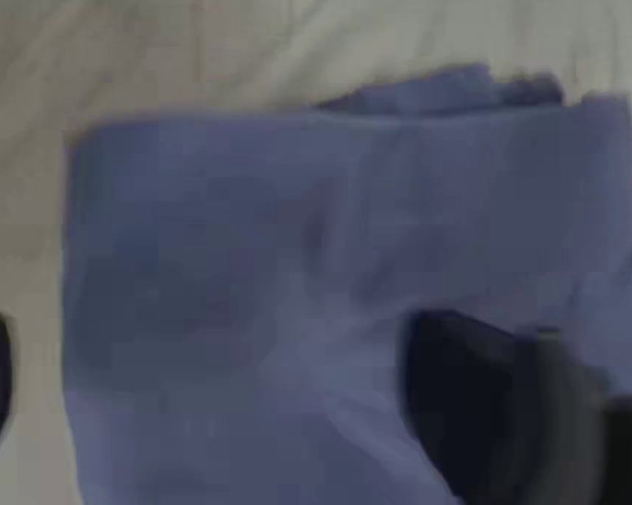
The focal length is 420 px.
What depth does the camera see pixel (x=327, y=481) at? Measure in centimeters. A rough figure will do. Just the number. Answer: 16
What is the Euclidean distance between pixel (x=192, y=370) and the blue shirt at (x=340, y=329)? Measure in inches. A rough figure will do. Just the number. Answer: 2
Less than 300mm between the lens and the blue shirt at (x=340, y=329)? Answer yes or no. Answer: Yes
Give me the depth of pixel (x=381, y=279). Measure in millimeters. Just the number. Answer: 167
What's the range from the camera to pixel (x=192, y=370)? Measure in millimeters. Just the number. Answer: 160
